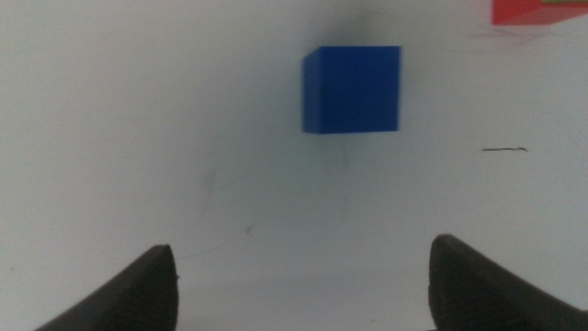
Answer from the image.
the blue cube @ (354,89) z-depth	24 cm
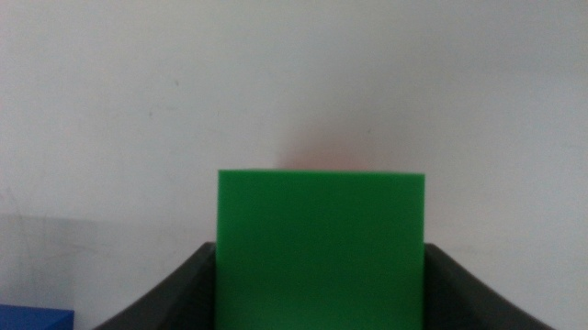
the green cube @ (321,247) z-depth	10 cm
